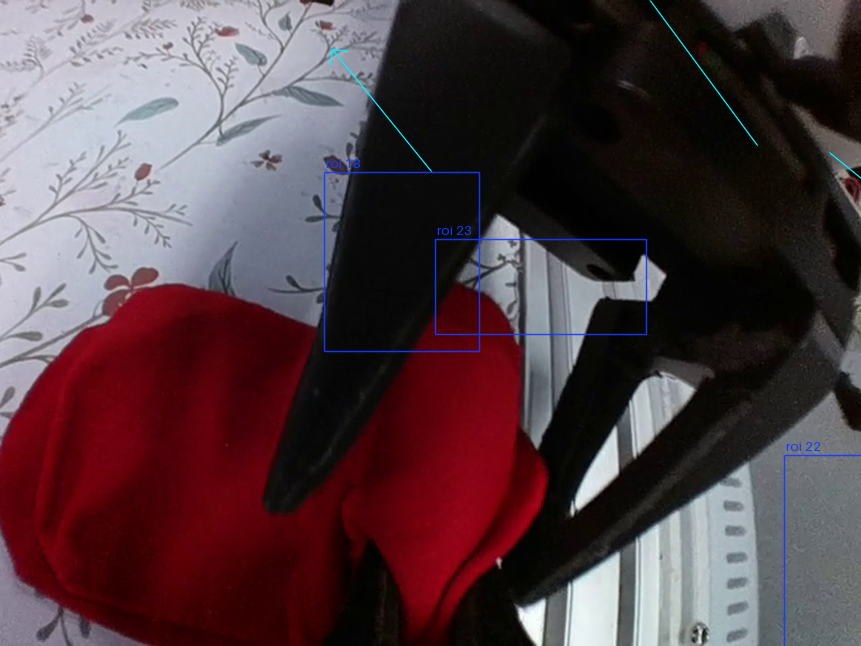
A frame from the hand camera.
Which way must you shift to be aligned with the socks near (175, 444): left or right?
Looks like left.
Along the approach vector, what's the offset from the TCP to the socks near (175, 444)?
About 0.7 centimetres.
